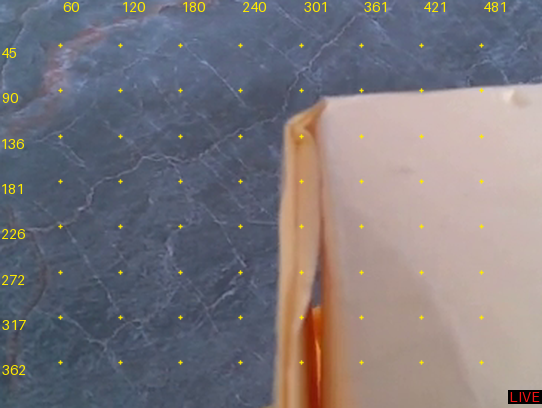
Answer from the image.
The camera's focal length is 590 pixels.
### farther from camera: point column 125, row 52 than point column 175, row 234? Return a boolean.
true

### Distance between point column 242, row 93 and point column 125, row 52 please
3.9 cm

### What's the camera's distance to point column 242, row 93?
19.6 cm

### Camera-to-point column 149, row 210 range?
16.4 cm

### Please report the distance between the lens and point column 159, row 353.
14.5 cm

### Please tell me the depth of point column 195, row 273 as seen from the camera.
15.8 cm

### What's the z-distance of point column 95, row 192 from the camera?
16.1 cm

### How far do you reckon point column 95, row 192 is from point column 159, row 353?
4.7 cm

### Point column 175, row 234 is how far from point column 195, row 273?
1.2 cm

